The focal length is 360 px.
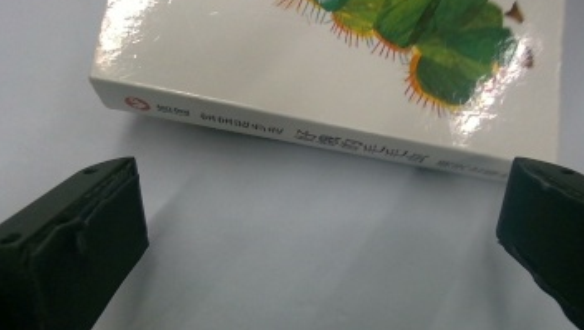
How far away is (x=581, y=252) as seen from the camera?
0.213 feet

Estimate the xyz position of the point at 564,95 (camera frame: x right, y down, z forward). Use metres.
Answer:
(0.100, -0.025, 0.129)

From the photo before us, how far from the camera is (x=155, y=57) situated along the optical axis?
0.289 feet

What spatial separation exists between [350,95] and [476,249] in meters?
0.064

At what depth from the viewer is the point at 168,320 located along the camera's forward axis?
0.097 meters

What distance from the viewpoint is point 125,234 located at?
0.077m

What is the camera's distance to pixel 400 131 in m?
0.102

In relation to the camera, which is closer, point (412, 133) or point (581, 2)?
point (412, 133)

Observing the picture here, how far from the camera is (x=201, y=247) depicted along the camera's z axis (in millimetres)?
106

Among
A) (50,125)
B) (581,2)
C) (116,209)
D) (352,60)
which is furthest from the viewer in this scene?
(581,2)

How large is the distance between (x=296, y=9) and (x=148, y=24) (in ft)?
0.123

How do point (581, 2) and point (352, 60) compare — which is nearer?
point (352, 60)

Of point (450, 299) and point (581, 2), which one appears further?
point (581, 2)

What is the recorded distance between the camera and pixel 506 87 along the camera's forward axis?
95 mm

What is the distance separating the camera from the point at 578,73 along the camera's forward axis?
5.25 inches

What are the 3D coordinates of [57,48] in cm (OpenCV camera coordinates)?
(-8.1, -4.0, 12.7)

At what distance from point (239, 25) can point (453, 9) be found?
0.188 feet

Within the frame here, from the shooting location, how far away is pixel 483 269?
4.27 inches

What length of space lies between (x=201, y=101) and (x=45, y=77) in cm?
7.1

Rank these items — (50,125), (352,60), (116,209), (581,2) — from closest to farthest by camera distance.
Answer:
(116,209)
(352,60)
(50,125)
(581,2)

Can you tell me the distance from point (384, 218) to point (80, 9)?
0.132 m

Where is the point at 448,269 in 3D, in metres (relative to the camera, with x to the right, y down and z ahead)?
(0.048, 0.032, 0.108)

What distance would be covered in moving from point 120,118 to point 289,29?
0.206 feet
